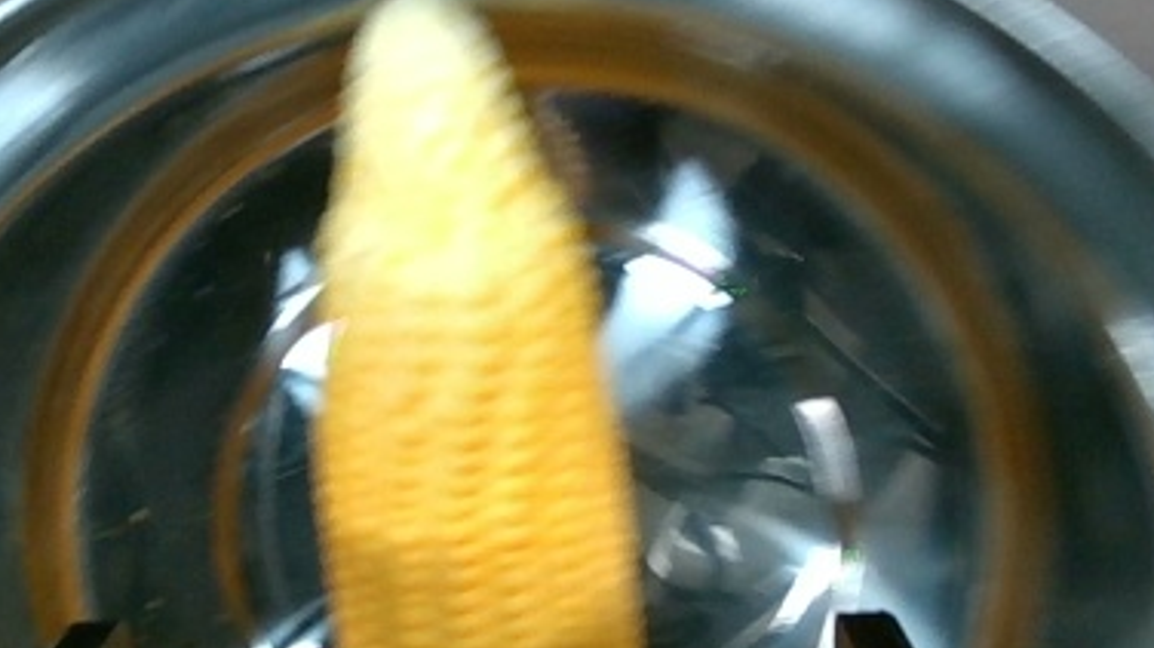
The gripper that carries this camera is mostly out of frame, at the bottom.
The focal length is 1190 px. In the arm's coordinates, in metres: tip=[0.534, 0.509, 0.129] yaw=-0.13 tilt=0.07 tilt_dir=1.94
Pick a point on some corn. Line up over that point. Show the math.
Corn: pixel (477, 520)
Going straight down, the gripper lands at: (501, 584)
Offset right in the picture ≈ -0.003 m
Offset up in the picture ≈ 0.011 m
Picture right, in the arm's axes = (cos(yaw), sin(yaw)) = (cos(-0.13), sin(-0.13)) = (0.992, -0.130)
Picture up, in the arm's axes = (-sin(yaw), cos(yaw)) = (0.130, 0.992)
Move = offset right · picture right + offset up · picture up = -0.003 · (0.992, -0.130) + 0.011 · (0.130, 0.992) = (-0.002, 0.011) m
Target = tip + move = (0.534, 0.509) + (-0.002, 0.011) = (0.532, 0.520) m
Length of the move = √((-0.002)² + 0.011²) = 0.011 m
Lined up before moving (within 0.02 m)? 0.011 < 0.02, so yes
